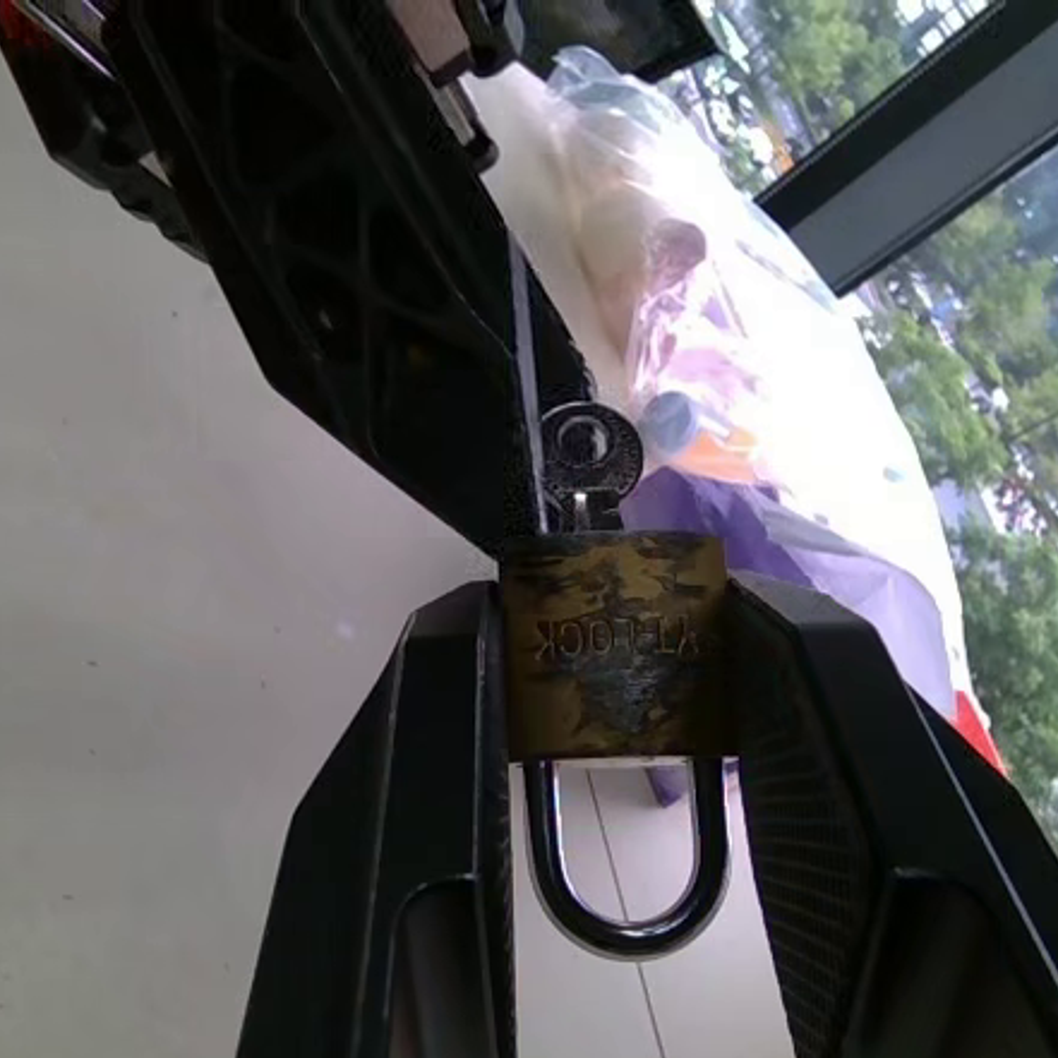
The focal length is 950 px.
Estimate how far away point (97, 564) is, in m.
0.215
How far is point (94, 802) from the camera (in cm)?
18.8
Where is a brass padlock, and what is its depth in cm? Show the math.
Pixel: (612, 636)
Edge pixels: (611, 532), (617, 755)
Apparent size = √((617 − 611)² + (755 − 532)²) = 223 px
Actual size ≈ 2.2 cm
Distance = focal length × actual size / apparent size = 950 × 2.2 / 223 = 9.4 cm
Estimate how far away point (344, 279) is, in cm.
10.0
